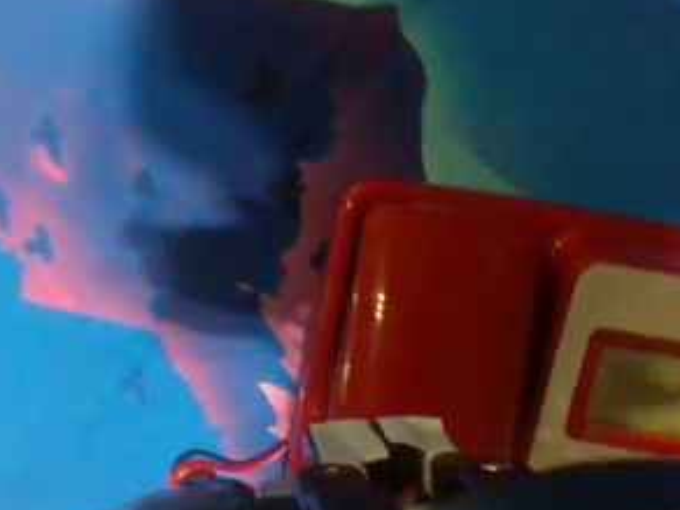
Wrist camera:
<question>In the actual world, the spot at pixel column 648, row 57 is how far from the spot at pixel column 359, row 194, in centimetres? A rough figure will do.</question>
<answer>12 centimetres</answer>
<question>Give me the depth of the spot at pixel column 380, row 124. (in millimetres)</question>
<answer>353 millimetres</answer>
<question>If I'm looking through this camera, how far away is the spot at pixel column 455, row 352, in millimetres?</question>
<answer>291 millimetres</answer>
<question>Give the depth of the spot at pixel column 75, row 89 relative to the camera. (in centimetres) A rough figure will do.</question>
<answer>34 centimetres</answer>
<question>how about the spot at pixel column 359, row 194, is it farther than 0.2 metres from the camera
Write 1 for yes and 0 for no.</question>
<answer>1</answer>
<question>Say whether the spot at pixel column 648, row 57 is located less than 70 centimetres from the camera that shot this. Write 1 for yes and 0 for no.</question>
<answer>1</answer>
